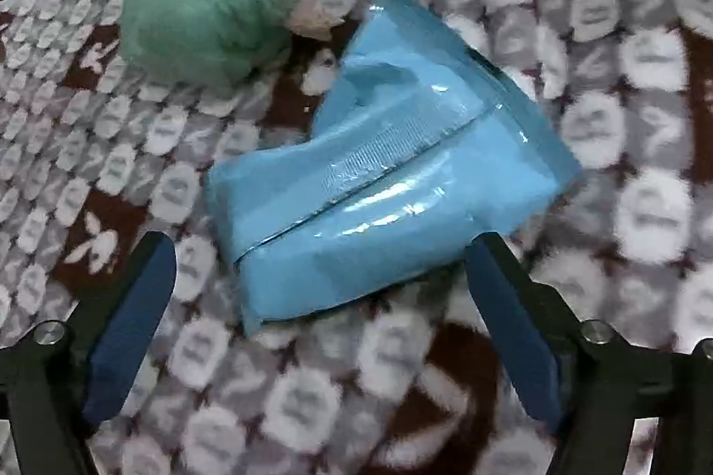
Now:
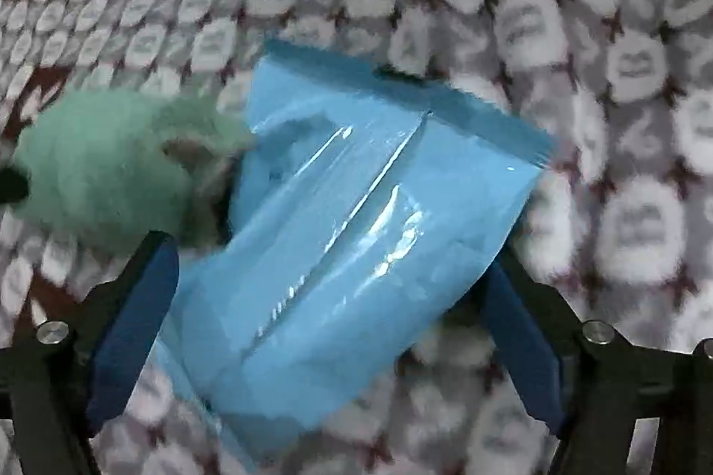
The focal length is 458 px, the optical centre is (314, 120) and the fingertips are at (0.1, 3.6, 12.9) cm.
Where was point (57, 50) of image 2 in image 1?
[116, 12]
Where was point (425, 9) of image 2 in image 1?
out of view
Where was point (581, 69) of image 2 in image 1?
[545, 12]
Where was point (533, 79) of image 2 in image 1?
[506, 12]
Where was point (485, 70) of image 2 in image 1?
[472, 14]
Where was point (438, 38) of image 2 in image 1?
out of view
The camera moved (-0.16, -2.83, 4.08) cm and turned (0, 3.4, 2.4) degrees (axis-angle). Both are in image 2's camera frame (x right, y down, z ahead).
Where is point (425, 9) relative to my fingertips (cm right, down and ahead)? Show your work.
Same point in image 1: out of view, so can't triangulate
Estimated depth ≈ 14.6 cm
Right of the camera ≈ 3.7 cm
Down from the camera ≈ -3.7 cm
Offset = (right, down, depth) - fingertips = (3.7, -3.7, 14.6) - (0.1, 3.6, 12.9) = (3.6, -7.3, 1.7) cm
Between the fingers? no
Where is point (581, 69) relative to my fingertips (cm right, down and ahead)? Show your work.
Same point in image 1: (545, 12)
Lens distortion: large, but it mostly cancels out here
Corrected for the turn = (545, 12) rotated by (0, -3.4, -2.4) degrees = (507, 6)
Disparity in x = 507 - 581 = -74 px
Pixels from centre = 507 - 314 = 193 px
Depth = (focal length × move right - pixels from centre × move ahead) / disparity = (458 × (-0.16) - 193 × 4.08) / (-74) = (-73.28 - 787.44) / (-74) = -860.72 / (-74) = 11.6 cm
Right of the camera ≈ 7.8 cm
Down from the camera ≈ -1.5 cm
Offset = (right, down, depth) - fingertips = (7.8, -1.5, 11.6) - (0.1, 3.6, 12.9) = (7.7, -5.1, -1.3) cm
Between the fingers? no
